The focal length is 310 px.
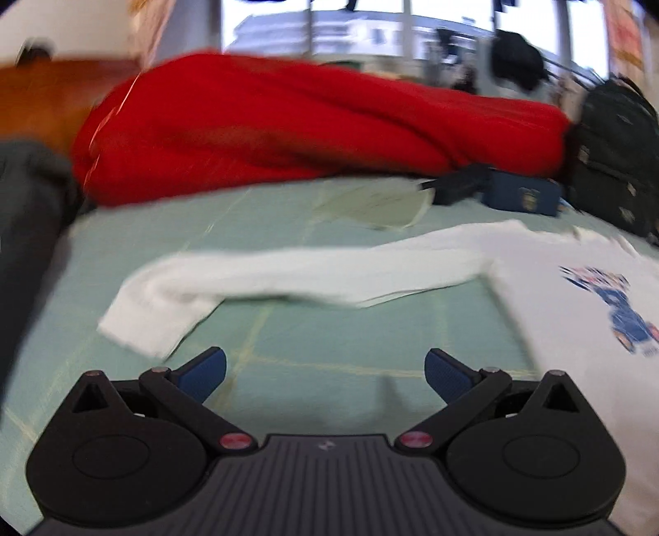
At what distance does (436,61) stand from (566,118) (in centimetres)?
139.2

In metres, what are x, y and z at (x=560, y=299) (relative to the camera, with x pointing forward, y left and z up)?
(0.276, -0.268, -0.025)

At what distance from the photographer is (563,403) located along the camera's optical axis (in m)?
0.06

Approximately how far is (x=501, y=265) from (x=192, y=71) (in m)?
0.91

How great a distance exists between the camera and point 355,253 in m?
0.36

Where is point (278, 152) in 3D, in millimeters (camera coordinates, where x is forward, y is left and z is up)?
(616, 103, 268)

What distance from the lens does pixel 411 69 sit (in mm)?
1957

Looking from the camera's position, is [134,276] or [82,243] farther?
[82,243]

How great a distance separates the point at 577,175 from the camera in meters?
0.59

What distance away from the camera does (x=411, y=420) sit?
0.18m

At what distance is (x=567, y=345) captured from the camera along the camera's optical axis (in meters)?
0.22

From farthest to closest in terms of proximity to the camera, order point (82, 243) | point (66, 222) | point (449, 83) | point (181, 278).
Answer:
point (449, 83), point (66, 222), point (82, 243), point (181, 278)

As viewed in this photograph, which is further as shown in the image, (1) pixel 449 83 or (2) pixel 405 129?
(1) pixel 449 83

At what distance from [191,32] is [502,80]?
2.13 metres

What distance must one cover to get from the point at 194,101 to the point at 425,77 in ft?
6.38

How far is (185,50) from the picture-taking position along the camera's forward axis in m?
1.49

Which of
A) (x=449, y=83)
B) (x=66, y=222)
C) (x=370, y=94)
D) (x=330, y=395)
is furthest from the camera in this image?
(x=449, y=83)

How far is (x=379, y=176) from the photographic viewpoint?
2.377ft

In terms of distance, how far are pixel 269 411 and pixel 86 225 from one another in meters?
0.61

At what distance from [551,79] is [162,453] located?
2.57 meters

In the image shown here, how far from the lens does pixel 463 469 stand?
0.05 m

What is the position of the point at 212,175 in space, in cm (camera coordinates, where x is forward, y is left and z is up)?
(59.7, 24.3, 21.7)

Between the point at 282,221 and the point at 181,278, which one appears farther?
the point at 282,221
